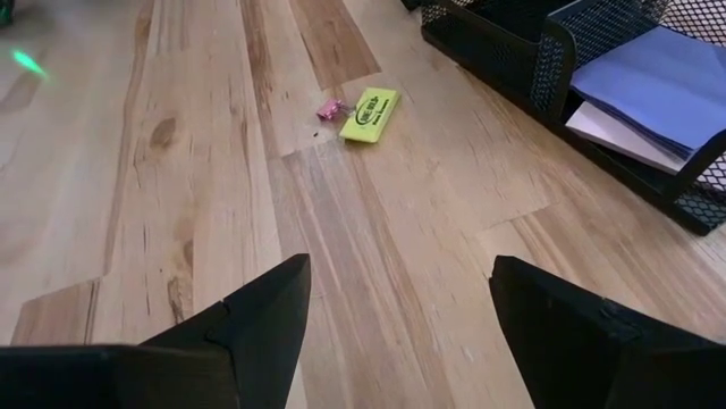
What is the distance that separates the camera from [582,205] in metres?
0.17

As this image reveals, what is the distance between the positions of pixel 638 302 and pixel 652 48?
146mm

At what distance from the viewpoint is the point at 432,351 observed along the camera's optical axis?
14.2 centimetres

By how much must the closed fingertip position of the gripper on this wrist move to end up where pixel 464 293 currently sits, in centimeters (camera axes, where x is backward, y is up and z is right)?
(-4.4, -1.9, 2.9)

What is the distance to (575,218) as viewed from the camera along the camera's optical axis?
0.17 m

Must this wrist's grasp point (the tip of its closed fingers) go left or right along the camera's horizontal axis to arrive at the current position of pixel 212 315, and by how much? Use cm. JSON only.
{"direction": "left", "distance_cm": 4.0}

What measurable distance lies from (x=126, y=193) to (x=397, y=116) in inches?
6.65

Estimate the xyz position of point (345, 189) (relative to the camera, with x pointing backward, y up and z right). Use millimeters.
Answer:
(-195, 8, -13)

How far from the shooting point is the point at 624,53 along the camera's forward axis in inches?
7.89

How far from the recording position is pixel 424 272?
0.16 metres

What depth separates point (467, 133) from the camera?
205 mm

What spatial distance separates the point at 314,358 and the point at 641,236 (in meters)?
0.15

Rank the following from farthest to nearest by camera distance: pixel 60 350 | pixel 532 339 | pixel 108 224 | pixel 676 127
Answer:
pixel 108 224
pixel 676 127
pixel 532 339
pixel 60 350

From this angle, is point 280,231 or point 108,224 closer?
point 280,231

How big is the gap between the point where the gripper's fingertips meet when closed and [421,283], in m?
0.05

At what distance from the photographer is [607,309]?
70 millimetres

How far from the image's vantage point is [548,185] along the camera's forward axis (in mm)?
178

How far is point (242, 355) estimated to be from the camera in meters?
0.06

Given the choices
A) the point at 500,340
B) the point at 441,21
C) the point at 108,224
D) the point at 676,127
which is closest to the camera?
the point at 500,340

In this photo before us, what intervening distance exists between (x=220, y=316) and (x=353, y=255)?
107 mm

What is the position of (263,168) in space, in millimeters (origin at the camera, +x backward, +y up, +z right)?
(-214, 21, -62)

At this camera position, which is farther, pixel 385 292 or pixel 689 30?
pixel 689 30

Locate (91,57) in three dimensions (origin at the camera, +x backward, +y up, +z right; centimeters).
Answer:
(-33.0, 13.3, -25.2)

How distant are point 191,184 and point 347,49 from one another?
0.15m

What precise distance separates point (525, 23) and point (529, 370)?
24.0 cm

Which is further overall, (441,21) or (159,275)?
(441,21)

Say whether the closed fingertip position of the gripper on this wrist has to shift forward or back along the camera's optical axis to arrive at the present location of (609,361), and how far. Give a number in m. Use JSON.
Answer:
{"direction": "back", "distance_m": 0.048}
